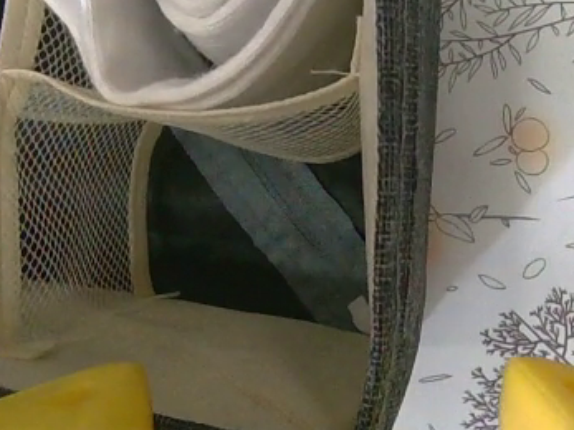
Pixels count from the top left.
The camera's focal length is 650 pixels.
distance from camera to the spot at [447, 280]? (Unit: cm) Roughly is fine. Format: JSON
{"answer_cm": 19}
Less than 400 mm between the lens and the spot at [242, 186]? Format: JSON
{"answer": true}
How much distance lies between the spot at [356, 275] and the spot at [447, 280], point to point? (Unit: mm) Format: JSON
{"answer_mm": 26}
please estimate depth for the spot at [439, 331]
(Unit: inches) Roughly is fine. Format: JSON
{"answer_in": 7}
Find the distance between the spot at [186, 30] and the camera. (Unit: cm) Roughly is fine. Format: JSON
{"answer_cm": 12}
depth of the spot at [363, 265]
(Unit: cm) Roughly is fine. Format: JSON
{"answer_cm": 19}
